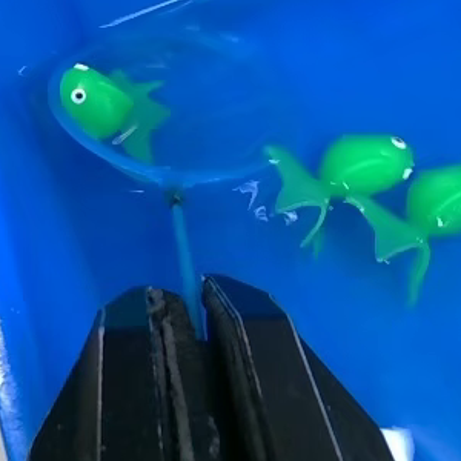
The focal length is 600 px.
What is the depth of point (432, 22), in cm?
18.5
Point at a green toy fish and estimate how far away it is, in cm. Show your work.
Position in the image: (363, 166)
Edge pixels: (278, 197), (406, 179)
Span in pixels = sqrt((406 - 278)^2 + (197 - 179)^2) = 129 px
True span ≈ 3.4 cm
Depth = focal length * true span / span in pixels = 600 * 3.4 / 129 = 15.8 cm
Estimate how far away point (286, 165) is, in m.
0.159
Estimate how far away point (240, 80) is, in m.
0.182
